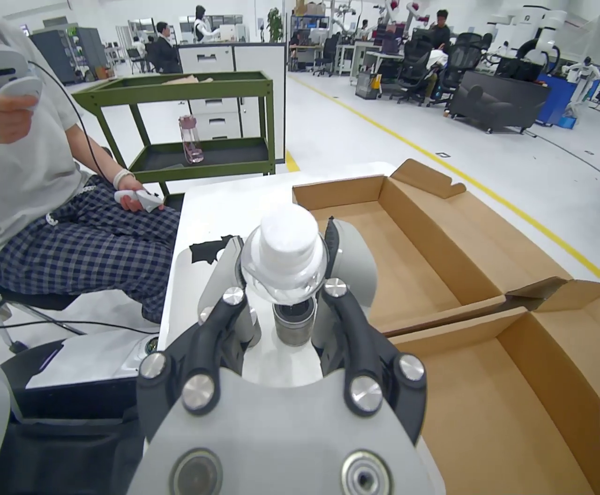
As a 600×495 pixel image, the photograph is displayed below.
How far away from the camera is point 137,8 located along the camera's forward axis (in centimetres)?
436.7

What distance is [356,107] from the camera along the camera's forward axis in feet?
11.43

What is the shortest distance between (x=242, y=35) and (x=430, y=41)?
409.2cm

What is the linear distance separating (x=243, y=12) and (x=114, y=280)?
6938mm

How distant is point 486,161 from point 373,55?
2.81 meters

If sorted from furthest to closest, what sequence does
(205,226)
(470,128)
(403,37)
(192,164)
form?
(403,37), (470,128), (192,164), (205,226)

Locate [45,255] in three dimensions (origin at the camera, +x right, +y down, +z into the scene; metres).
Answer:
(-0.539, 0.033, 0.459)

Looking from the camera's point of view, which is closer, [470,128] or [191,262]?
[191,262]

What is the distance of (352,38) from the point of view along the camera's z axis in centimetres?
452.3

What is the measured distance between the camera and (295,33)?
4.94m

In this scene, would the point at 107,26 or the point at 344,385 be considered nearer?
the point at 344,385

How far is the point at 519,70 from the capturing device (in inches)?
96.76

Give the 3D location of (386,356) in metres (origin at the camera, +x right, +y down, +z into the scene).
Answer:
(0.032, 0.039, 0.073)

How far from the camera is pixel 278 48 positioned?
59.48 inches

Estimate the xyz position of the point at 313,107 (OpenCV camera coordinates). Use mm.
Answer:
(344, -2068, 3437)

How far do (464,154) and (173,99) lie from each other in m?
2.72

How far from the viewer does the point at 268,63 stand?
5.105ft

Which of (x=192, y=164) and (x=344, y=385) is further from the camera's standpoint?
(x=192, y=164)

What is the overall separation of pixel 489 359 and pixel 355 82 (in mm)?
5698

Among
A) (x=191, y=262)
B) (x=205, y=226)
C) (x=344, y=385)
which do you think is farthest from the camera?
(x=205, y=226)

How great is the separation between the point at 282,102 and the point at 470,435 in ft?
6.67

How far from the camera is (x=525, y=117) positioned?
2.75 m

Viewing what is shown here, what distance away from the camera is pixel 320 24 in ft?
15.96
